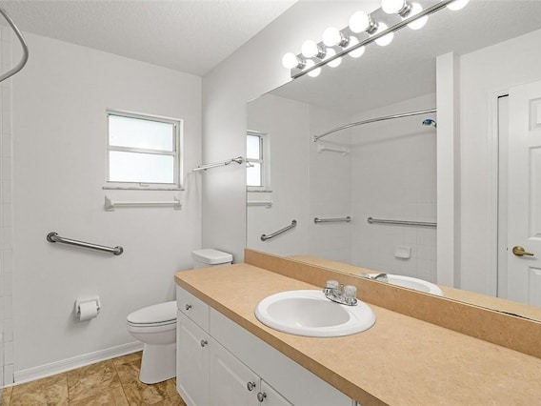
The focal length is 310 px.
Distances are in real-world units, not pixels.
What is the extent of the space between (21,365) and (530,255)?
9.46ft

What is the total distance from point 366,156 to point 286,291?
0.75m

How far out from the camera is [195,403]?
1.60 m

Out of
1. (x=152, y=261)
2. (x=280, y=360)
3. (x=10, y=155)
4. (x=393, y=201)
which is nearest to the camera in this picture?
(x=280, y=360)

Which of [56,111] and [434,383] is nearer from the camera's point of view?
[434,383]

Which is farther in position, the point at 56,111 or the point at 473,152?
the point at 56,111

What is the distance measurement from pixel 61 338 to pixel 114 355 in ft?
1.35

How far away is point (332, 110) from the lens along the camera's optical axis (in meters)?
1.61

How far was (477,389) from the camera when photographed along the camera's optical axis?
29.3 inches

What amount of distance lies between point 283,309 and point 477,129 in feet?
3.34

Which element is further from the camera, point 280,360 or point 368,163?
point 368,163

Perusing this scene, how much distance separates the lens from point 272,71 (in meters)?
2.06

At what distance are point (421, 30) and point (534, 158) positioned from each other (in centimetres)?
65

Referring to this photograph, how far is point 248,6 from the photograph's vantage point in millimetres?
1892

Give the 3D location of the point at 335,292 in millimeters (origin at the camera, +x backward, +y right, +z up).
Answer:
(-1321, 275, -377)

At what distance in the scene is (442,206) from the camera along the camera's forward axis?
1.20 m

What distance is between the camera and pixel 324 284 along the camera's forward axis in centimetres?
160

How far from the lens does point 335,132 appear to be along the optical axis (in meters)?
1.58

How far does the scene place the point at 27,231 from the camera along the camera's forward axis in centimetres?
208

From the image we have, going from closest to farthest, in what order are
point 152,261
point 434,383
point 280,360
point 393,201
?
1. point 434,383
2. point 280,360
3. point 393,201
4. point 152,261

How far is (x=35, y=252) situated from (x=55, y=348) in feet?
2.33

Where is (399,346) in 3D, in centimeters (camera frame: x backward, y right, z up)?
(-96, 39, -44)

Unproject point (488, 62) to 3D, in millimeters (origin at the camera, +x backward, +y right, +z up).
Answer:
(-1036, 713, 461)
